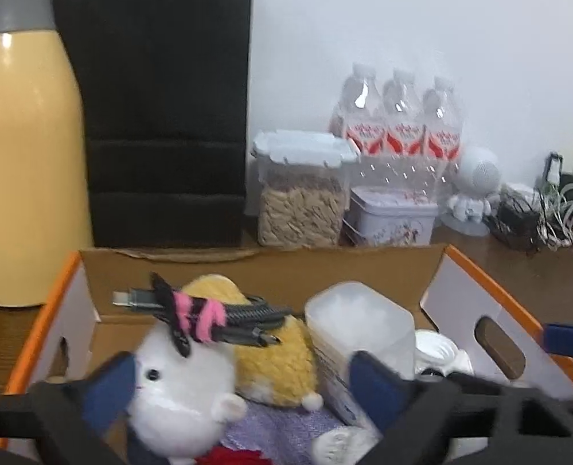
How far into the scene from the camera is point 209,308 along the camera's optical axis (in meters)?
0.200

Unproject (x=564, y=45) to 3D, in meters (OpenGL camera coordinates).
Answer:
(0.508, 0.340, -0.600)

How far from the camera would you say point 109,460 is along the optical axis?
0.061 metres

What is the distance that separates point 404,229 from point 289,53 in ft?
0.905

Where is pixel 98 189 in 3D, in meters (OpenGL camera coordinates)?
(-0.215, 0.051, -0.458)

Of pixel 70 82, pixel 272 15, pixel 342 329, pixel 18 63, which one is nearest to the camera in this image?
pixel 342 329

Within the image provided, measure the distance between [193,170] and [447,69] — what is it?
0.414 metres

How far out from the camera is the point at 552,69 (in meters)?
0.616

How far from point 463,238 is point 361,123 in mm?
230

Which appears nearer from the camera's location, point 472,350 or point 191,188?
point 472,350

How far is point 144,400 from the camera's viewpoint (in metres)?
0.169

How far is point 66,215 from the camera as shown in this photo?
0.353 metres

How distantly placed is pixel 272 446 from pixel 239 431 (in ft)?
0.071

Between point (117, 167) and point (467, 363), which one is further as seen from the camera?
point (117, 167)

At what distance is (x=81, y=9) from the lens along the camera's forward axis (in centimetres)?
38.5

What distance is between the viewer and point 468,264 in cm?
34.5

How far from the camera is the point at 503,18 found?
56.9cm

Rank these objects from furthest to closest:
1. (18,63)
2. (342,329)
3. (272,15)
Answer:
(272,15)
(18,63)
(342,329)

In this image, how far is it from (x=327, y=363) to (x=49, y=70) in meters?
0.318

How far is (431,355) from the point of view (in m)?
0.294

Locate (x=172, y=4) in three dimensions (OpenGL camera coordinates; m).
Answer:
(-0.114, 0.244, -0.398)

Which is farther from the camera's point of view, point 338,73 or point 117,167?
point 338,73

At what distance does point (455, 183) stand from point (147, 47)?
475 mm
